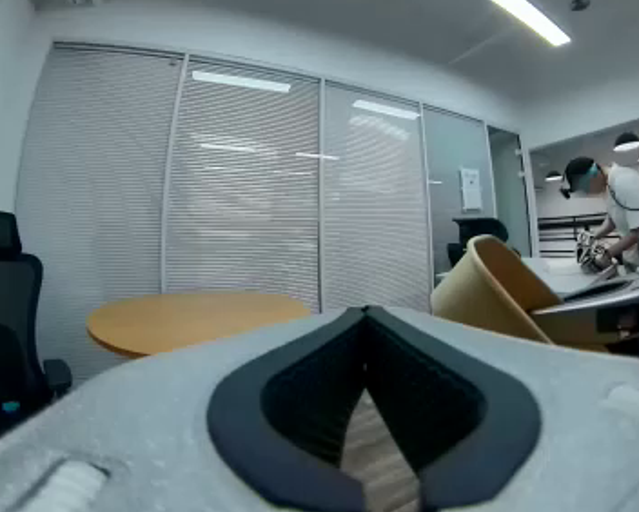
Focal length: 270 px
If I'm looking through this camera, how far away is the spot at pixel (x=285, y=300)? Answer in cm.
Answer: 158.1 cm
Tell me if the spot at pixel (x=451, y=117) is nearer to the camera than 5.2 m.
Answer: yes
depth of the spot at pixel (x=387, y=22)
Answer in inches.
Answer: 83.2 in
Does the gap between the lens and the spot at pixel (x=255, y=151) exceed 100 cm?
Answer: yes
